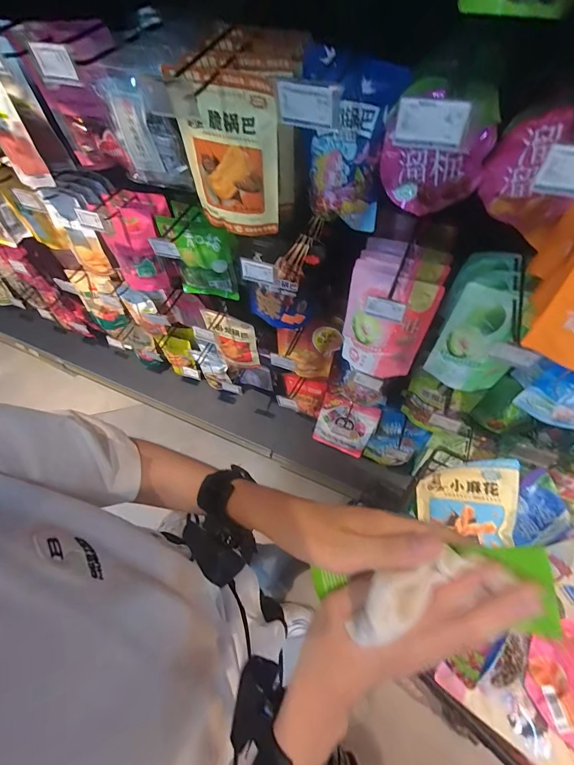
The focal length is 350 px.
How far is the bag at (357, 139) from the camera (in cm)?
57.4
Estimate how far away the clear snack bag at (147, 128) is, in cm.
68.5
